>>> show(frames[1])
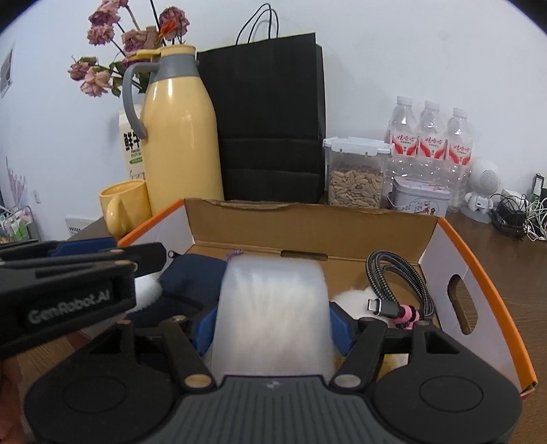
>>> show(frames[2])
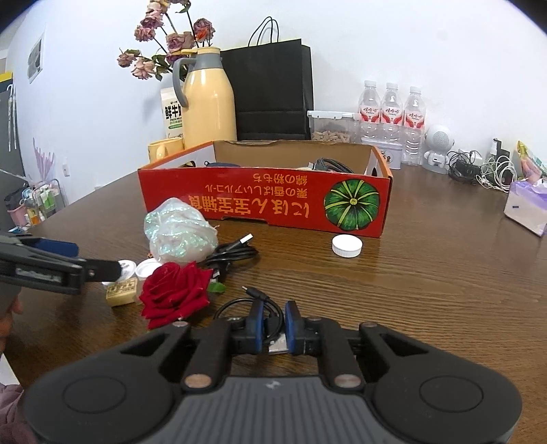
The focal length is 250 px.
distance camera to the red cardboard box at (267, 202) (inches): 11
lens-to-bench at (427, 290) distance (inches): 8
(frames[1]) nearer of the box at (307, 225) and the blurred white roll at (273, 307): blurred white roll
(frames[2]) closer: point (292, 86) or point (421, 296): point (421, 296)
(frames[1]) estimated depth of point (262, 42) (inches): 14
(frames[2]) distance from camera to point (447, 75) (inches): 18
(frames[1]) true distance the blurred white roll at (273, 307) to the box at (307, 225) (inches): 8
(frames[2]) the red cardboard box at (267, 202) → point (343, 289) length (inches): 5
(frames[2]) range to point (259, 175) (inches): 10
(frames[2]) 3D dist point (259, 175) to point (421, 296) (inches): 8
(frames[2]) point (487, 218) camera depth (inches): 13
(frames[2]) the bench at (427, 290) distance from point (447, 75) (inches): 27
